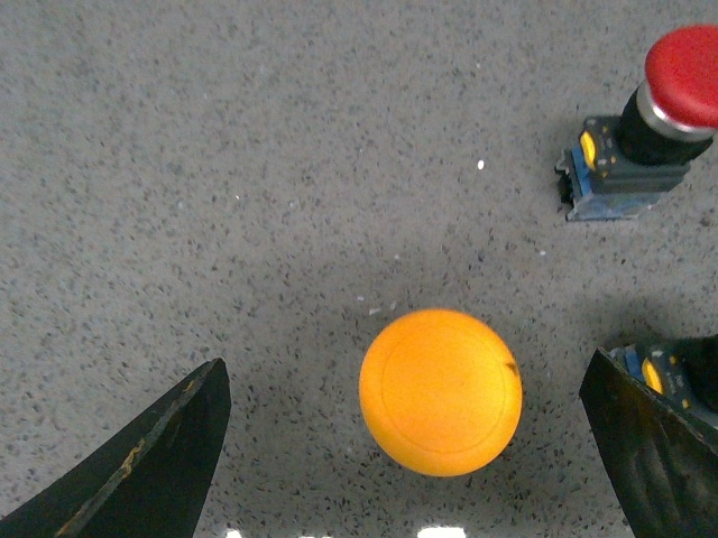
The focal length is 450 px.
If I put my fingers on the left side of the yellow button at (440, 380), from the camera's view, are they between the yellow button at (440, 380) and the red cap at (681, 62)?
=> no
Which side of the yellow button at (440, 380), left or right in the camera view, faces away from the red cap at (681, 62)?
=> left
